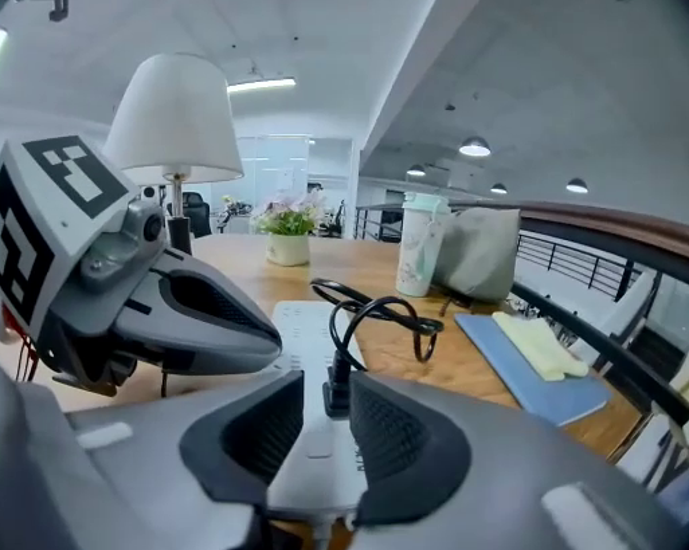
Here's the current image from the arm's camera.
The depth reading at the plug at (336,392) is 0.13 meters.
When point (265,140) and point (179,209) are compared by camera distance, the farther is point (265,140).
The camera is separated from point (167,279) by 0.10 meters.
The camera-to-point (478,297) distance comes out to 0.33 meters.
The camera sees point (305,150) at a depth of 3.54 meters.
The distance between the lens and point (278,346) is 0.13 meters.
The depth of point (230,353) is 0.10 meters.
